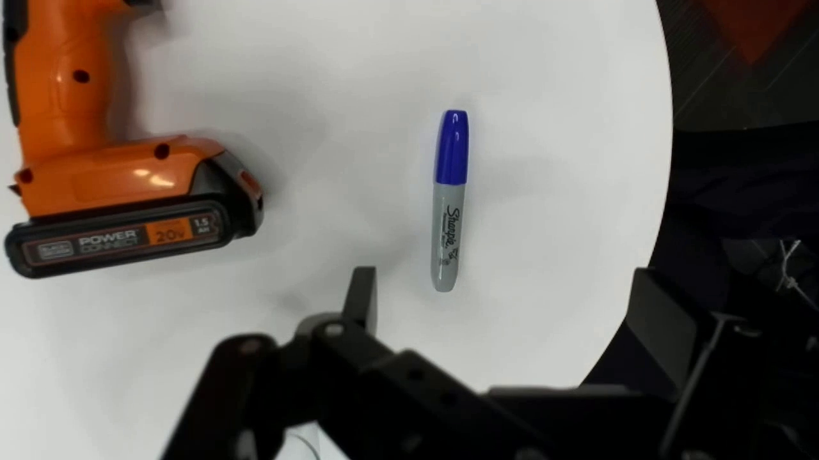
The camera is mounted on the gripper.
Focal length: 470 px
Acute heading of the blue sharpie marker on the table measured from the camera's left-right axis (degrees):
88 deg
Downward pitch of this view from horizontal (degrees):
67 deg
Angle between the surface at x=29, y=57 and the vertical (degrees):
80 deg
